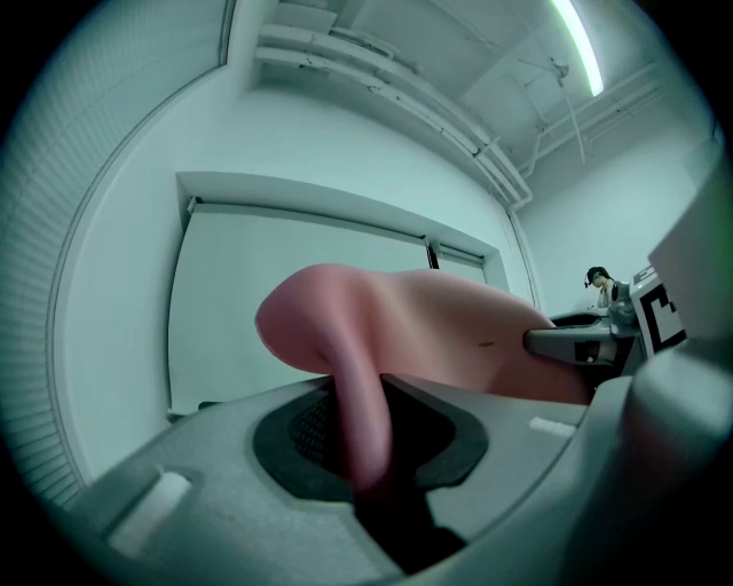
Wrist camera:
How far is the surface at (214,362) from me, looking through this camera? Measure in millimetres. 464 millimetres
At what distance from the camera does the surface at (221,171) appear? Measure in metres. 0.456 metres
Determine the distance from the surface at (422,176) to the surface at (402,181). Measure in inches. 10.4 inches
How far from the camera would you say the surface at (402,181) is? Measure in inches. 36.0 inches
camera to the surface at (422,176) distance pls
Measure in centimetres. 104.6 centimetres
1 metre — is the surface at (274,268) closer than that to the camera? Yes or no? yes
